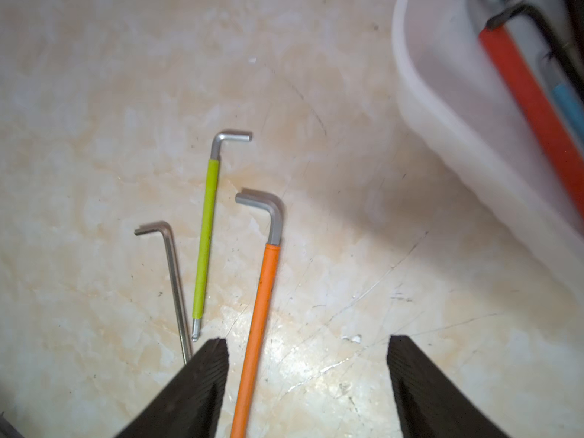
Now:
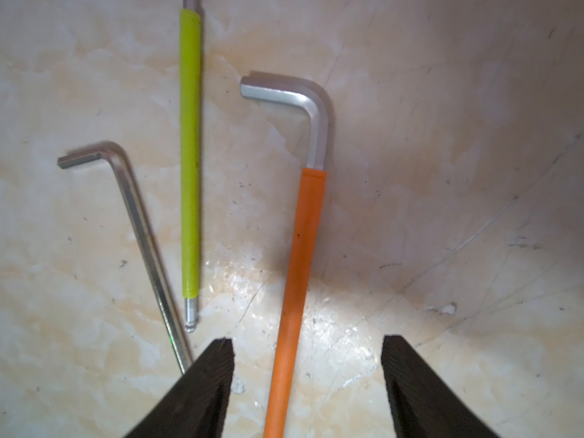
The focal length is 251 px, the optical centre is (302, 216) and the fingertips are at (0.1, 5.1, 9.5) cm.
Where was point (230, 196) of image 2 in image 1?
[226, 256]
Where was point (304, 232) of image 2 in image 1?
[265, 280]
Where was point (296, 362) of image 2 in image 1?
[259, 370]
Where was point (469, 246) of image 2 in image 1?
[366, 297]
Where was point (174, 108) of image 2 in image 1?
[200, 205]
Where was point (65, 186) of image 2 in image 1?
[135, 245]
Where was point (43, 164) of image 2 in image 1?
[126, 232]
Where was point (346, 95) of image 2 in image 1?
[293, 203]
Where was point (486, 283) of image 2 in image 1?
[379, 322]
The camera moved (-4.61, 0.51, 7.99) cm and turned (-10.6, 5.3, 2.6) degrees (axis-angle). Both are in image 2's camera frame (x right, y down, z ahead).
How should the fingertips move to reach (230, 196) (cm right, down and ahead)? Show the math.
Match in image 1: (226, 256)
Lens distortion: small
With the camera's turn undone = (226, 256) rotated by (10.6, -5.3, -2.6) degrees = (202, 214)
Disparity in x = 202 − 230 = -28 px
Pixels from centre = 202 − 302 = -100 px
Depth = (focal length × move right − pixels from centre × move ahead) / disparity = (251 × (-4.61) − (-100) × 7.99) / (-28) = (-1157.11 − (-799)) / (-28) = -358.11 / (-28) = 12.8 cm
Right of the camera = (x − centre x) × depth / focal length = (230 − 302) × 12.8 / 251 = -3.7 cm
Down from the camera = (y − centre y) × depth / focal length = (196 − 216) × 12.8 / 251 = -1.0 cm
Offset = (right, down, depth) − fingertips = (-3.7, -1.0, 12.8) − (0.1, 5.1, 9.5) = (-3.8, -6.1, 3.3) cm
Would the fingertips close on that exact spot? no
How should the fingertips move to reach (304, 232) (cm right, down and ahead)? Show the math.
Match in image 1: (265, 280)
Lens distortion: small
With the camera's turn undone = (265, 280) rotated by (10.6, -5.3, -2.6) degrees = (244, 235)
Disparity in x = 244 − 304 = -60 px
Pixels from centre = 244 − 302 = -58 px
Depth = (focal length × move right − pixels from centre × move ahead) / disparity = (251 × (-4.61) − (-58) × 7.99) / (-60) = (-1157.11 − (-463.42)) / (-60) = -693.69 / (-60) = 11.6 cm
Right of the camera = (x − centre x) × depth / focal length = (304 − 302) × 11.6 / 251 = 0.1 cm
Down from the camera = (y − centre y) × depth / focal length = (232 − 216) × 11.6 / 251 = 0.7 cm
Offset = (right, down, depth) − fingertips = (0.1, 0.7, 11.6) − (0.1, 5.1, 9.5) = (0.0, -4.4, 2.1) cm
Would the fingertips close on that exact spot? no
